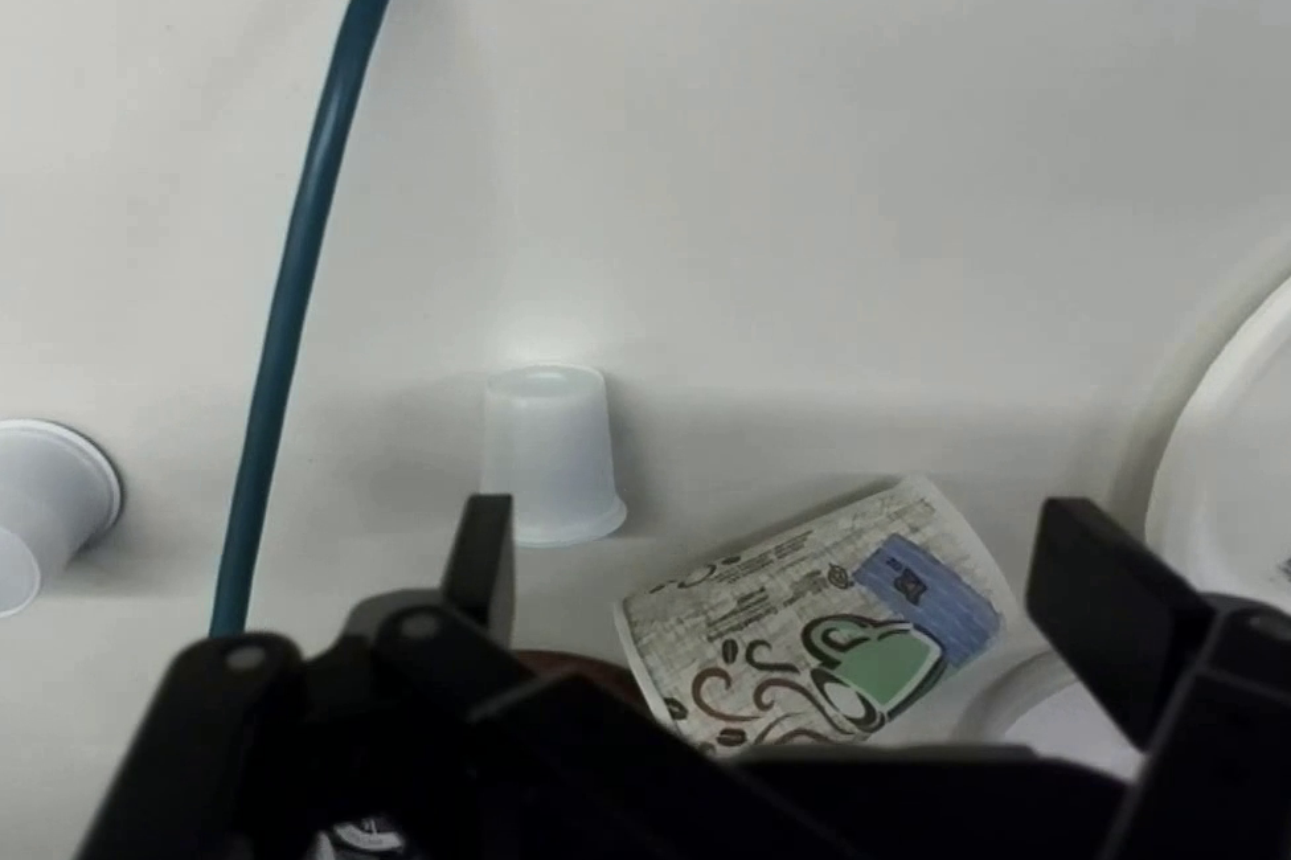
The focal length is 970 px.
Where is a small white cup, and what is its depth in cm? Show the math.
Pixel: (544, 401)
Edge pixels: (483, 467), (610, 445)
Size in the image = √((610 − 483)² + (467 − 445)²) = 129 px
Physical size ≈ 3.9 cm
Depth = focal length × physical size / size in the image = 970 × 3.9 / 129 = 29.3 cm
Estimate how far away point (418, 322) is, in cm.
30.2
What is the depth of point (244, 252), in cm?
28.7
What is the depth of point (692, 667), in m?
0.30
